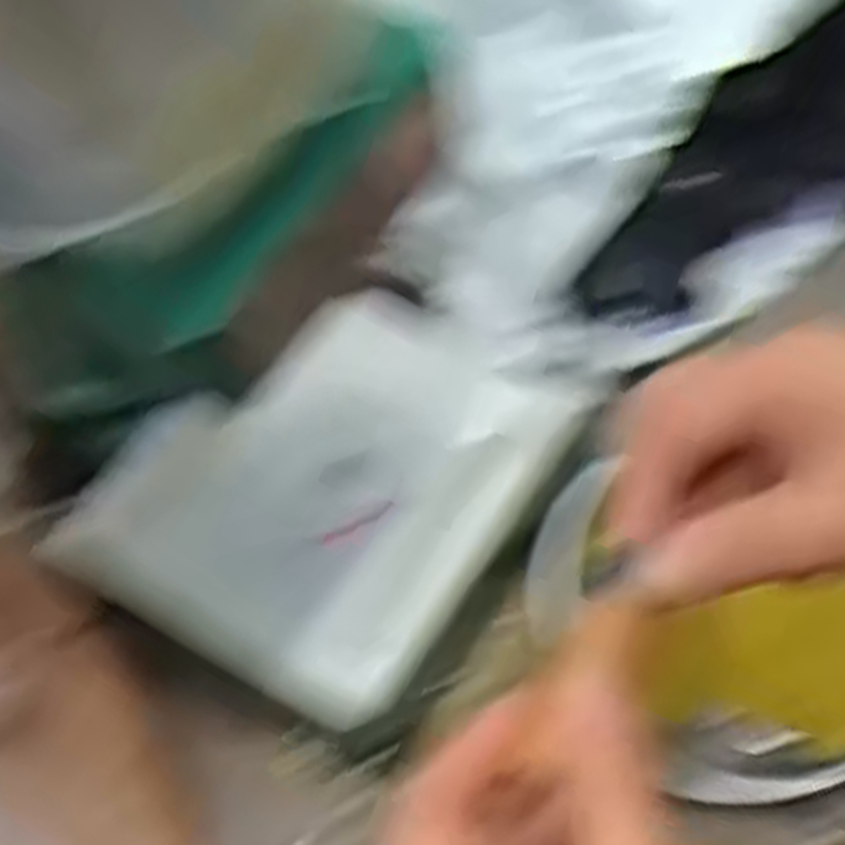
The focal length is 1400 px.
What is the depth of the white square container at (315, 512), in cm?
44.7
